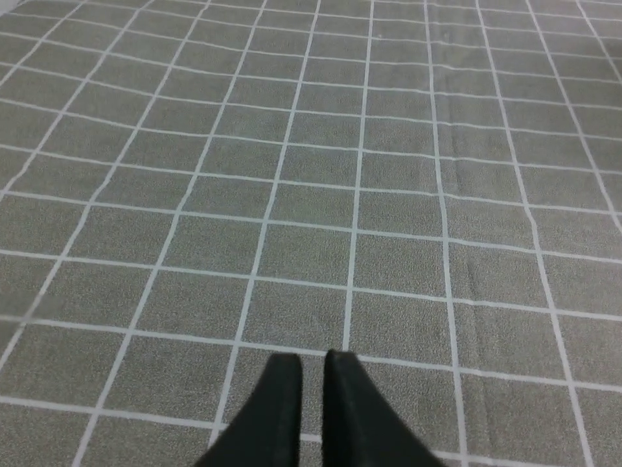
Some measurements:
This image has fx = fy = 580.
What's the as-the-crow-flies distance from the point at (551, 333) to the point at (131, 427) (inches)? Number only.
7.8

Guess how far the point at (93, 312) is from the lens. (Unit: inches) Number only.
11.0

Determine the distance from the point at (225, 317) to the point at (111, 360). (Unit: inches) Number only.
2.2

